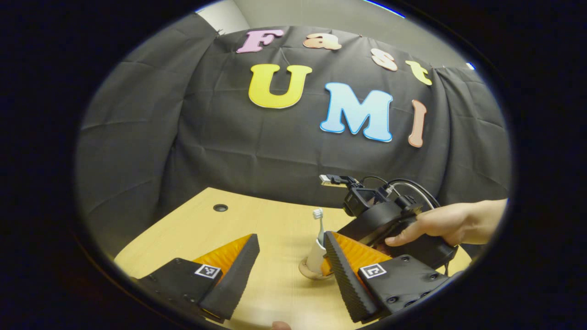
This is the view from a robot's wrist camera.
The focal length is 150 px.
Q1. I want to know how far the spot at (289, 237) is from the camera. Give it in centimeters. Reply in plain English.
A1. Around 44.2 centimeters.

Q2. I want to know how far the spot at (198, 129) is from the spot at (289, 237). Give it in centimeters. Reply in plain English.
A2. They're about 88.6 centimeters apart.

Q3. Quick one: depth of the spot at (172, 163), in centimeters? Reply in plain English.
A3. 83.1 centimeters from the camera.

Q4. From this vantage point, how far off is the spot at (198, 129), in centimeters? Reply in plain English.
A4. Roughly 77.6 centimeters from the viewpoint.

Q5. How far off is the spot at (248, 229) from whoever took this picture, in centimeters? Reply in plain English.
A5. About 44.1 centimeters.

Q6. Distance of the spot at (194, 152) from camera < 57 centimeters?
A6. no

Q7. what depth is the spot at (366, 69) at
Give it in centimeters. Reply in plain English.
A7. Roughly 65.6 centimeters from the viewpoint.

